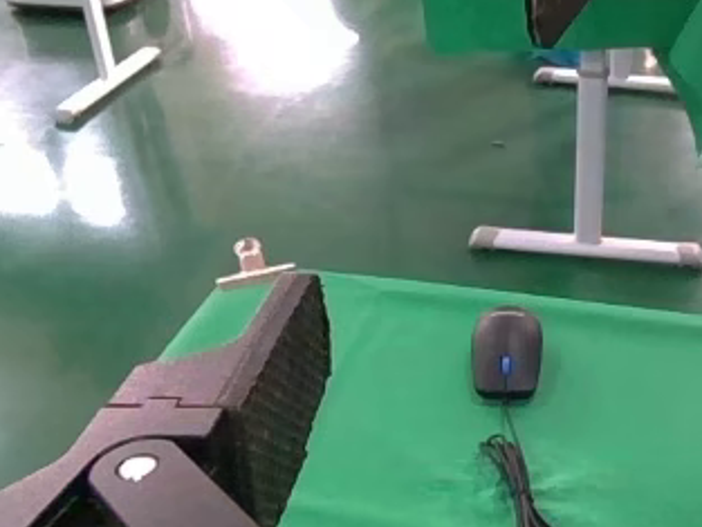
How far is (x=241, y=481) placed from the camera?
12.6 cm

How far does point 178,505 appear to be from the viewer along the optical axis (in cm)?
10.5

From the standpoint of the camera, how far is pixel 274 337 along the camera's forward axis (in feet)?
0.462

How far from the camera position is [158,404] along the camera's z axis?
127 millimetres

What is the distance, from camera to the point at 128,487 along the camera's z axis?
10.8cm

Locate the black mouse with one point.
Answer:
(510,353)
